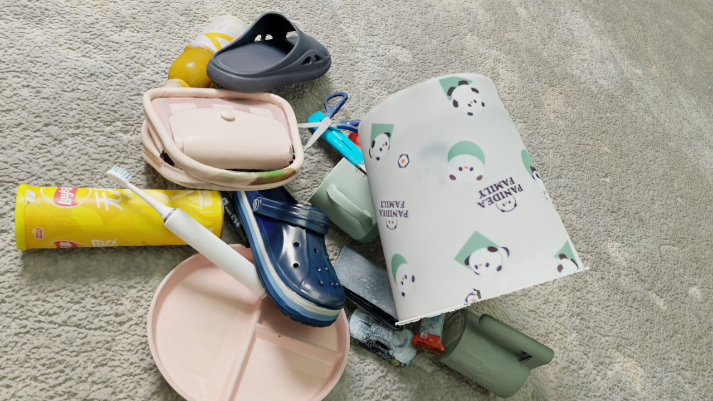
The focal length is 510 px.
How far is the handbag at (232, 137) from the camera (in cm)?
62.5
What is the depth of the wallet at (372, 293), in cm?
69.5
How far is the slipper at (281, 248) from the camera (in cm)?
61.9
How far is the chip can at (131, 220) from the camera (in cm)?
59.5
